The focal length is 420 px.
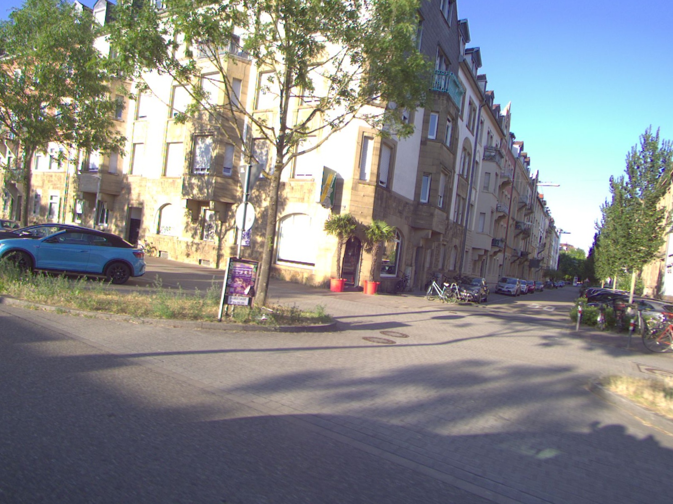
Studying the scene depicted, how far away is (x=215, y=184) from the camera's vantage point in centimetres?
2221

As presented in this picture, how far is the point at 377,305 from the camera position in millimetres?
16116

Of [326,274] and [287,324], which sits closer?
[287,324]

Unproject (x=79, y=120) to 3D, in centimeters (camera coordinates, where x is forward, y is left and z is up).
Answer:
(1681, 1038, 511)

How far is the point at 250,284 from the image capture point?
8.40 meters

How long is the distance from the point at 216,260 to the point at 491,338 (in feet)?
53.1

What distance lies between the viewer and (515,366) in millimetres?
8402

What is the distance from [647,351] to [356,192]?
12024 mm

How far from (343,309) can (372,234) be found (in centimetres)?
596

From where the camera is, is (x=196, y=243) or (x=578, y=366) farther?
(x=196, y=243)

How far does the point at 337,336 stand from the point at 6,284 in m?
6.93

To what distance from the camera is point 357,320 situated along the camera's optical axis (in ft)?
39.9

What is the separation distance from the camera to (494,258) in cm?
4523

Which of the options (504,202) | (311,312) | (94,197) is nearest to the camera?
(311,312)

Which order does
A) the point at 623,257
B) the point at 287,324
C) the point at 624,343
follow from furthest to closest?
the point at 623,257, the point at 624,343, the point at 287,324

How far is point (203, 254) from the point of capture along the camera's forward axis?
2383cm

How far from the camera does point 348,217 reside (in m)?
18.5

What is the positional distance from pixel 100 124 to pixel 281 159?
9.92 metres

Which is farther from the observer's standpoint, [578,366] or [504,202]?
[504,202]

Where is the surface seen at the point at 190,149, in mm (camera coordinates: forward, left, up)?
(23314, 8177, 5511)

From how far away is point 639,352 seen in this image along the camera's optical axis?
1175cm

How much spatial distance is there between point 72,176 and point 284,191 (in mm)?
20562

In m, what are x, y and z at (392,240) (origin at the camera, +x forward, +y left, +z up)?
(18.86, -2.54, 0.50)
